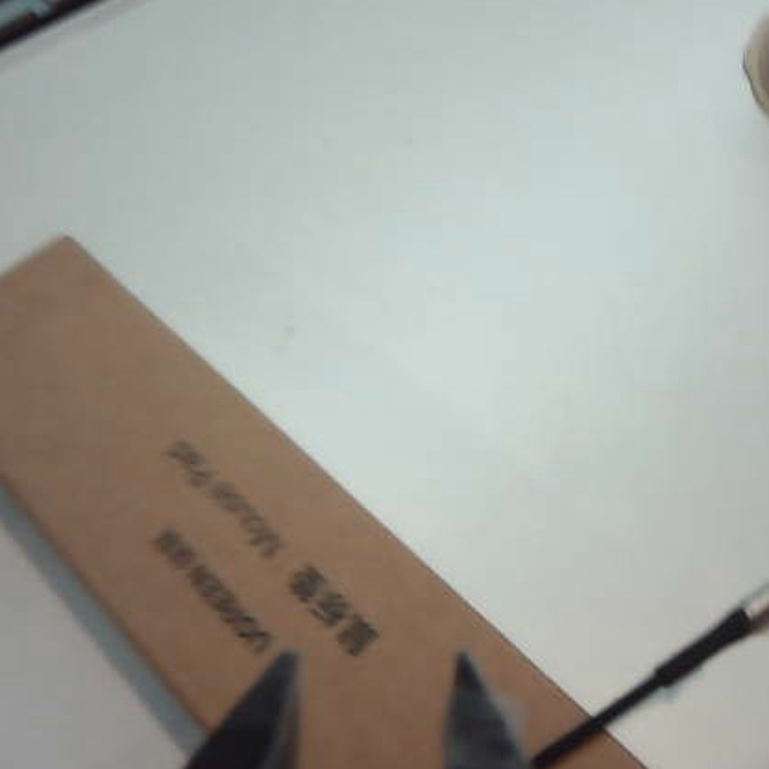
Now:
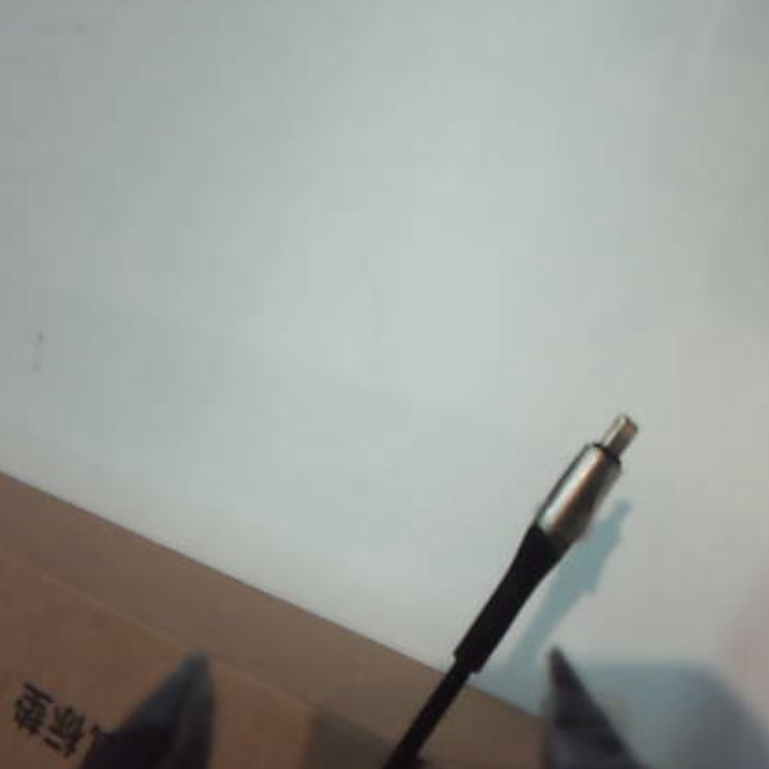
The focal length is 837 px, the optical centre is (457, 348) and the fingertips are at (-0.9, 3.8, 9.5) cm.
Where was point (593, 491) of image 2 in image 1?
out of view
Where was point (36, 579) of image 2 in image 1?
[338, 497]
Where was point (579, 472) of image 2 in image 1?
out of view
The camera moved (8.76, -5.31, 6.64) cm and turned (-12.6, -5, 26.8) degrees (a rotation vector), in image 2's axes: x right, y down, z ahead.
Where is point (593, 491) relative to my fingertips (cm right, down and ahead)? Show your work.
Match in image 1: out of view, so can't triangulate
Estimated depth ≈ 14.5 cm
Right of the camera = (x − centre x) × depth ÷ focal length = (593 − 457) × 14.5 ÷ 837 = 2.4 cm
Down from the camera = (y − centre y) × depth ÷ focal length = (491 − 348) × 14.5 ÷ 837 = 2.5 cm
From the fingertips = (right, down, depth) − fingertips = (2.4, 2.5, 14.5) − (-0.9, 3.8, 9.5) = (3.3, -1.3, 5.0) cm
Between the fingers? no
